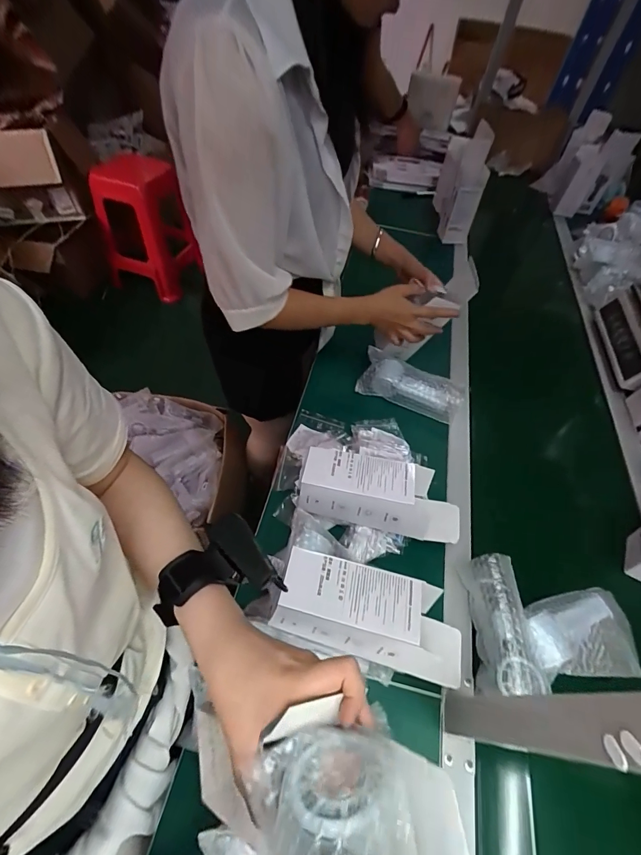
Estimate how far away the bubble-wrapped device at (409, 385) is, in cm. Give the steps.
Opposite edges: (365, 370), (458, 407)
Actual size: about 20.0 cm
Size in the image = sqrt((458 - 365)^2 + (407 - 370)^2) = 100 px
Focal length: about 380 px
Depth = focal length * actual size / size in the image = 380 * 20.0 / 100 = 76.0 cm
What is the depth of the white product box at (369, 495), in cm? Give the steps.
Opposite edges: (300, 478), (459, 510)
Actual size: about 24.5 cm
Size in the image = sqrt((459 - 300)^2 + (510 - 478)^2) = 162 px
Depth = focal length * actual size / size in the image = 380 * 24.5 / 162 = 57.5 cm
